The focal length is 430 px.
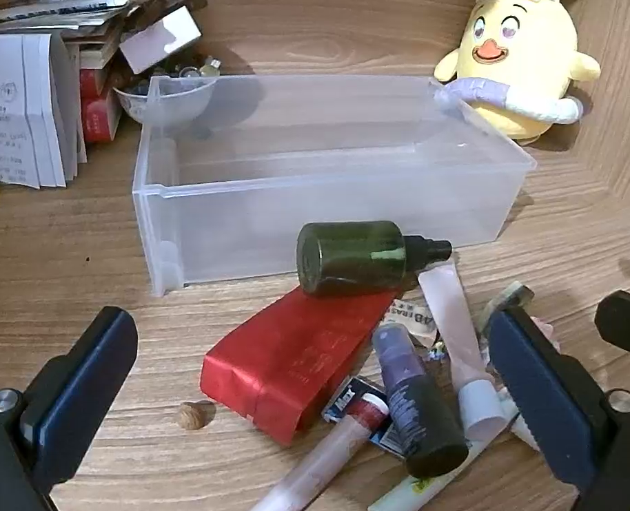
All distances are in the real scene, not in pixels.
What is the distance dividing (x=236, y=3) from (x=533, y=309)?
40.2 centimetres

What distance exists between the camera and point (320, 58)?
1.485 ft

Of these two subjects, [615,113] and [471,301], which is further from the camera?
[615,113]

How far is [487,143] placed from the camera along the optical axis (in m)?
0.305

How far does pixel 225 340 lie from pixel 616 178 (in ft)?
1.456

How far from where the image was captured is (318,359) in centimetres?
19.7

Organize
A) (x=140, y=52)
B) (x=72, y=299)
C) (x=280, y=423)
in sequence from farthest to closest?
(x=140, y=52) → (x=72, y=299) → (x=280, y=423)

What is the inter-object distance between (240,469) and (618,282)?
310mm

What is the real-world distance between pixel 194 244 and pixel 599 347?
0.269m

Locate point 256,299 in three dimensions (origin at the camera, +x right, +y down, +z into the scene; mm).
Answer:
(-35, 27, 254)

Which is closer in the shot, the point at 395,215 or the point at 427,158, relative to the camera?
the point at 395,215

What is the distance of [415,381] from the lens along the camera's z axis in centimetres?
18.4

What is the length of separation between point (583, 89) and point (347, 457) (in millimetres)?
479

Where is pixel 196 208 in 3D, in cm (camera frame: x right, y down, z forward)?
(-6.0, -2.3, 20.9)

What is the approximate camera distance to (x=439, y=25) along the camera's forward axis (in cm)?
45.4

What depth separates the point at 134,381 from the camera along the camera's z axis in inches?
7.92

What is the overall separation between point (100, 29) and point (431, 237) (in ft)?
1.005

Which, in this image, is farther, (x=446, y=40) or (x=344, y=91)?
(x=446, y=40)

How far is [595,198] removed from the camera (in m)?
0.377

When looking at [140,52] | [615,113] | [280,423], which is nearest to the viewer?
[280,423]

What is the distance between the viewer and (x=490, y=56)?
38.5cm

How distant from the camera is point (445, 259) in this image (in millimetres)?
258

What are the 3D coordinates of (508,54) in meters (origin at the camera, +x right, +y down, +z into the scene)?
(0.202, -0.200, 0.368)
